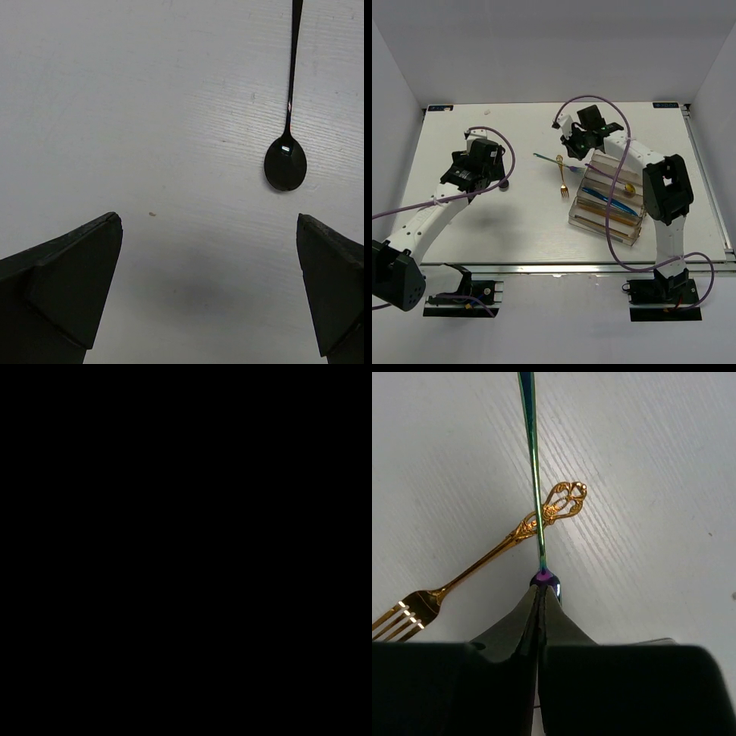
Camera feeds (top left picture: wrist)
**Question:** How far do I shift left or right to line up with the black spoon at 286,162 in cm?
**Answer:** Right: 7 cm.

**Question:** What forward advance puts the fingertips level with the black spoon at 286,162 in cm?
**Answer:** 12 cm.

